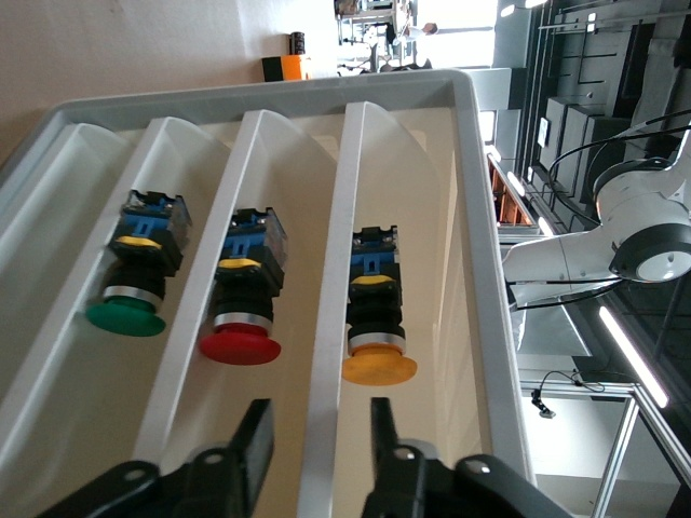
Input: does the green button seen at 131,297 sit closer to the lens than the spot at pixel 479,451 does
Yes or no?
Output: no
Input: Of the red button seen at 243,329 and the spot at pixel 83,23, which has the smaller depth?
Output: the red button seen at 243,329
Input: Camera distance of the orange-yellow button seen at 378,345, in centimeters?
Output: 19.7 cm
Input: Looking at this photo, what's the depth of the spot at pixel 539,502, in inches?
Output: 3.7 in
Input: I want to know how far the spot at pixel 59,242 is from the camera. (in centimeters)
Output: 25.8 cm
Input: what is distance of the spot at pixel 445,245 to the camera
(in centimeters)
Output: 32.1 cm
